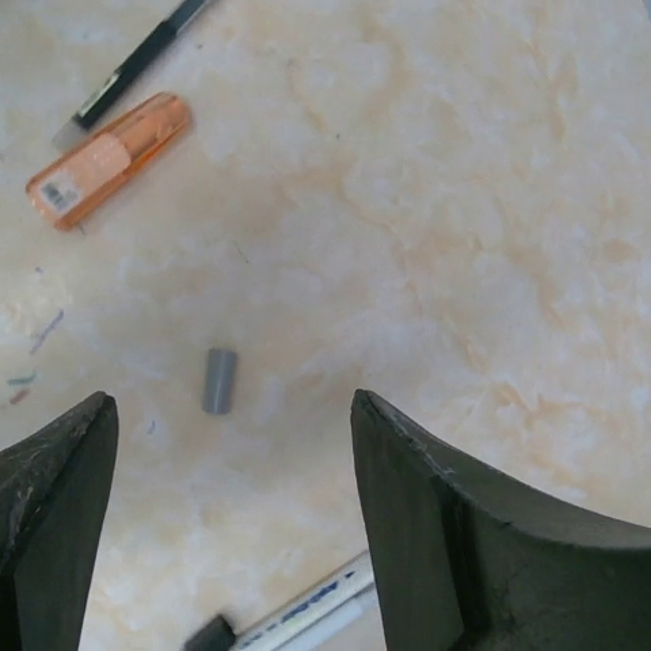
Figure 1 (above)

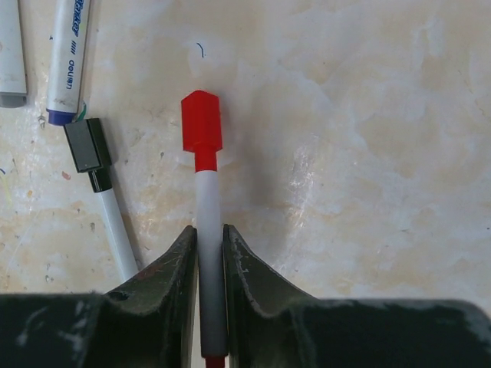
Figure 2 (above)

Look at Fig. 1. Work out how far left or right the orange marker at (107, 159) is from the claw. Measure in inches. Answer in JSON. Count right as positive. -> {"right_in": -2.4}
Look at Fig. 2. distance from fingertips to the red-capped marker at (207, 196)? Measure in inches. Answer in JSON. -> {"result_in": 1.0}
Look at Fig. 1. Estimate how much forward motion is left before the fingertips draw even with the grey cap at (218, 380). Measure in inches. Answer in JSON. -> {"result_in": 3.3}
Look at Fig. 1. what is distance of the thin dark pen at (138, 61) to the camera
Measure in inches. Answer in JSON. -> {"result_in": 11.0}
